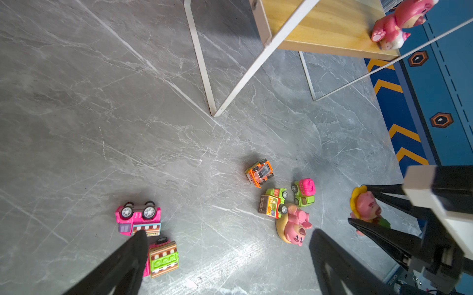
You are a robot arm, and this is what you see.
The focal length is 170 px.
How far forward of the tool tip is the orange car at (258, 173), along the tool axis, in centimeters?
Around 15.6 cm.
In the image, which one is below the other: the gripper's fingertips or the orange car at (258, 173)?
The gripper's fingertips.
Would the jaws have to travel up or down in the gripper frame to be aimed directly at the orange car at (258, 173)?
Down.
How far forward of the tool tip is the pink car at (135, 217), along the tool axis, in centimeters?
Around 7.1 cm.
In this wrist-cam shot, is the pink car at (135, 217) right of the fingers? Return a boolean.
False
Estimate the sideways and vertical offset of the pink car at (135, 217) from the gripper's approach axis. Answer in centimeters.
10.4 cm left; 6.3 cm down.
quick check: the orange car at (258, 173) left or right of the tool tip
Right.
